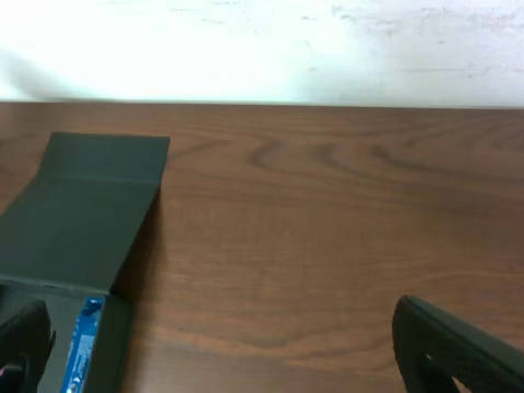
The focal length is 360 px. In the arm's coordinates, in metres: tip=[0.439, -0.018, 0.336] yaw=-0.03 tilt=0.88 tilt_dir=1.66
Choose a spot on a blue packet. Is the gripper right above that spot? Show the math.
Blue packet: pixel (90, 316)
Where the gripper would land: (259, 353)
Gap right in the image ≈ -0.193 m
Gap up in the image ≈ 0.038 m
Image right, in the arm's axes = (cos(yaw), sin(yaw)) = (cos(-0.03), sin(-0.03)) = (1.000, -0.030)
Image up, in the arm's axes = (-sin(yaw), cos(yaw)) = (0.030, 1.000)
Move = gap right × image right + gap up × image up = -0.193 × (1.000, -0.030) + 0.038 × (0.030, 1.000) = (-0.192, 0.044) m
New position = tip + move = (0.439, -0.018) + (-0.192, 0.044) = (0.247, 0.026) m
Distance to move = √((-0.192)² + 0.044²) = 0.197 m
Lined up (within 0.02 m)? 0.197 ≥ 0.02, so no
